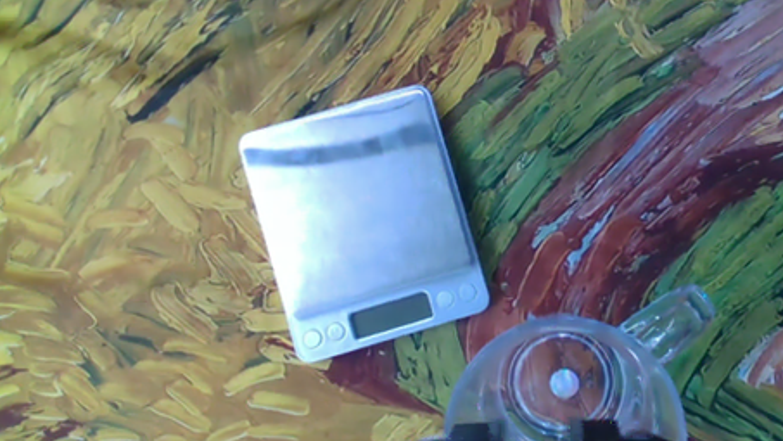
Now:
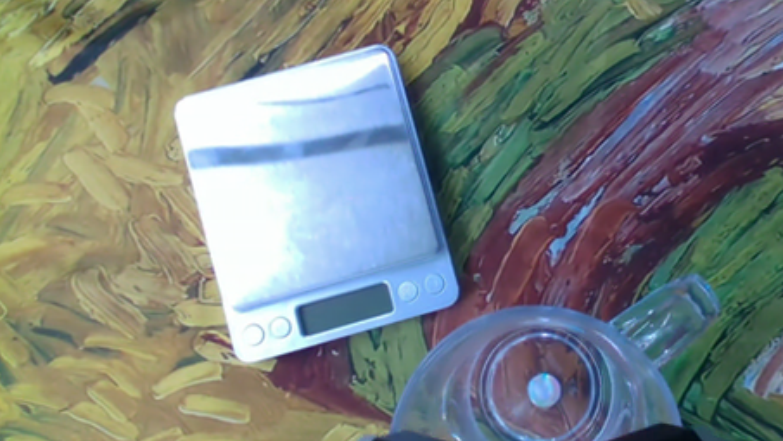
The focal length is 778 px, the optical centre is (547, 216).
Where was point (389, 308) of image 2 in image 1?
[429, 314]
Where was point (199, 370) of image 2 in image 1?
[264, 370]
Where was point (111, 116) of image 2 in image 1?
[181, 150]
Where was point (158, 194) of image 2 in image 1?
[224, 217]
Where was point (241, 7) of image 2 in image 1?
[294, 53]
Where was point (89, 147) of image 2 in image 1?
[162, 177]
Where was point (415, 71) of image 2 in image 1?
[447, 106]
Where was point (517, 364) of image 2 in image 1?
[540, 361]
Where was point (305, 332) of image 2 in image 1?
[357, 336]
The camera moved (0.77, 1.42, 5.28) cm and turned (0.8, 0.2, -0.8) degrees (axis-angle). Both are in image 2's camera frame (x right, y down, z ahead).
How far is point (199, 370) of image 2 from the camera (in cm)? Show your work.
In image 1: (264, 370)
Lens distortion: small
Corrected for the turn = (264, 370) rotated by (-0.8, -0.2, 0.8) degrees = (258, 378)
Shift in x = 258 - 199 = 59 px
Pixels from centre = 258 - 547 = -289 px
Depth = (focal length * move right - pixels from centre * move ahead) / shift = (778 * 0.77 - (-289) * 5.28) / 59 = (599.06 - (-1525.92)) / 59 = 2124.98 / 59 = 36.0 cm
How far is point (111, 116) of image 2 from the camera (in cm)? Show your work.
In image 1: (181, 150)
Lens distortion: small
Corrected for the turn = (181, 150) rotated by (-0.8, -0.2, 0.8) degrees = (179, 156)
Shift in x = 179 - 111 = 68 px
Pixels from centre = 179 - 547 = -368 px
Depth = (focal length * move right - pixels from centre * move ahead) / shift = (778 * 0.77 - (-368) * 5.28) / 68 = (599.06 - (-1943.04)) / 68 = 2542.1 / 68 = 37.4 cm
